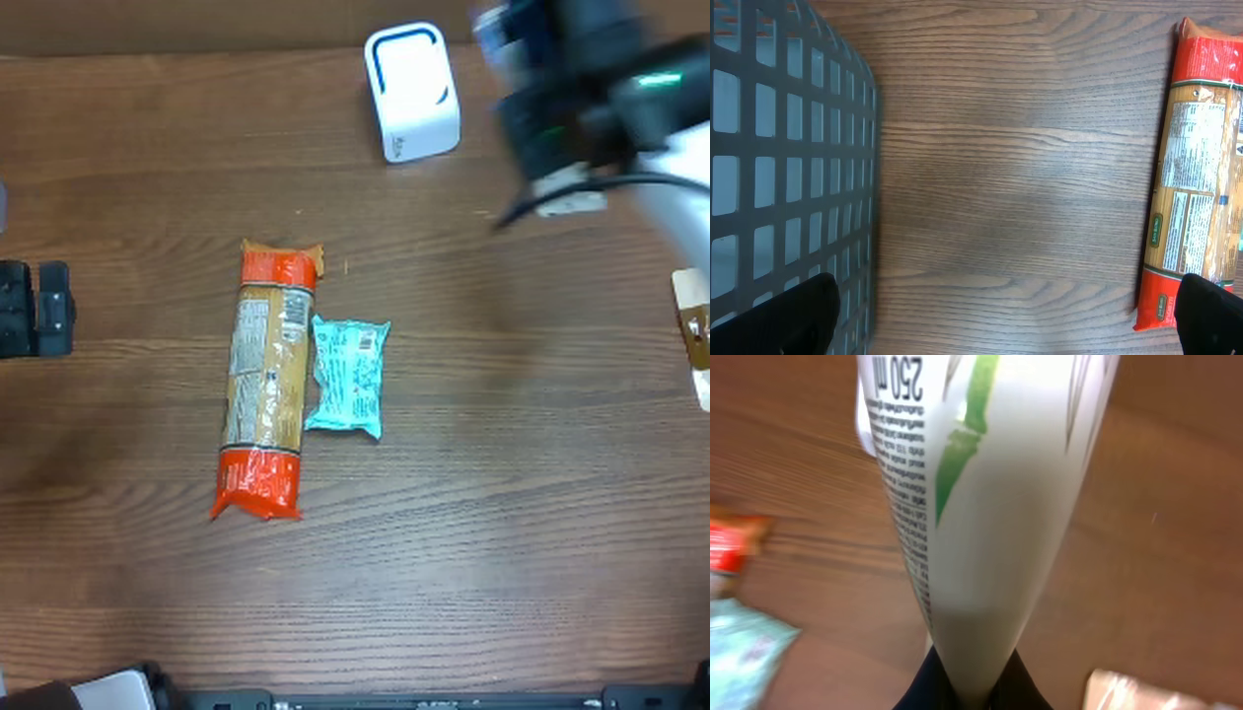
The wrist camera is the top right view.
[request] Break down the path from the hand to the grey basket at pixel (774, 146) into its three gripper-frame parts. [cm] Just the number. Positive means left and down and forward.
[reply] 13.2, -0.7, 10.3
